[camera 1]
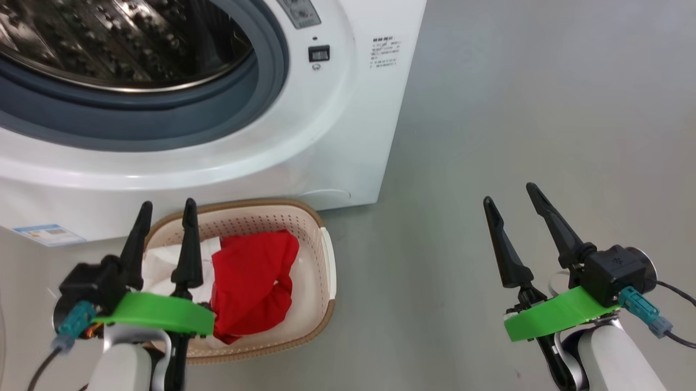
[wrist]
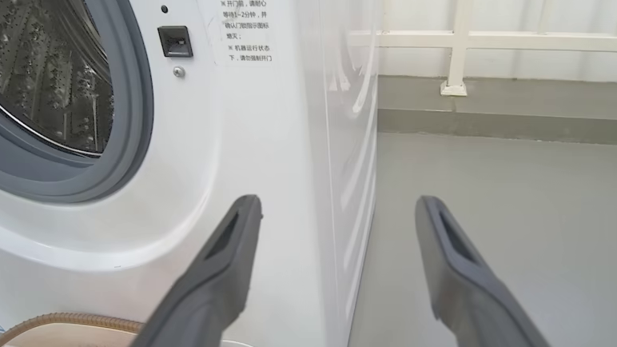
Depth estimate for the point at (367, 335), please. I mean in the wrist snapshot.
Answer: 590 mm.
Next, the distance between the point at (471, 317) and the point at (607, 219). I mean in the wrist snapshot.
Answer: 906 mm.
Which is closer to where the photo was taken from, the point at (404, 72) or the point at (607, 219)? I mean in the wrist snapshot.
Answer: The point at (607, 219).
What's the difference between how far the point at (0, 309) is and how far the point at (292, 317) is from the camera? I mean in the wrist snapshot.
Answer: 168 mm.
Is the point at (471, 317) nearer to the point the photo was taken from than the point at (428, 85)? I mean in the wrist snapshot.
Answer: Yep.
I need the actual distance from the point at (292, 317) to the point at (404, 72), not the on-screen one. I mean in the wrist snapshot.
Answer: 1002 mm.
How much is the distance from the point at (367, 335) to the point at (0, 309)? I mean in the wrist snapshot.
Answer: 535 mm.
